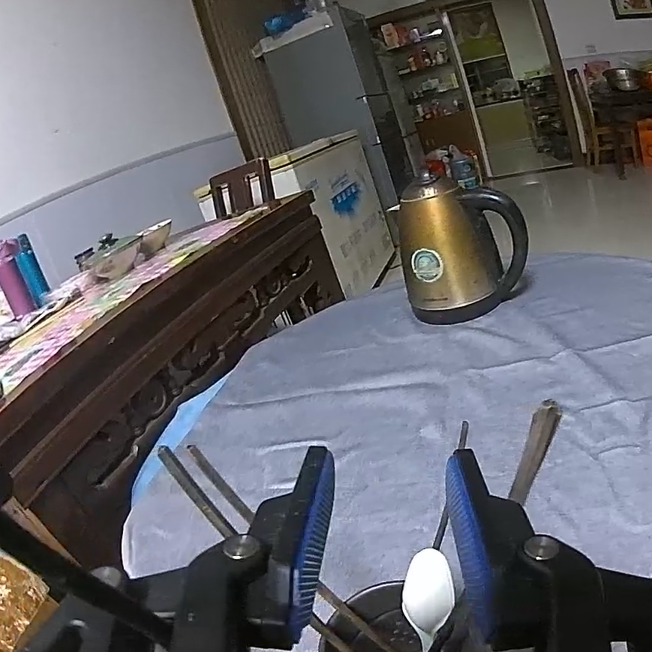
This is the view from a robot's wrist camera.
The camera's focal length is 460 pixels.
Prompt: Pick the farther one: the brass kettle at (454, 275) or the white spoon at (429, 597).
Response: That would be the brass kettle.

Prompt: How wide should I open the fingers to get around the brass kettle at (454, 275)?
Response: Something like 19.0 centimeters.

Prompt: Along the viewing direction, how far away is the carved wooden sideboard at (75, 431)?
Response: 49.3 centimeters or so.

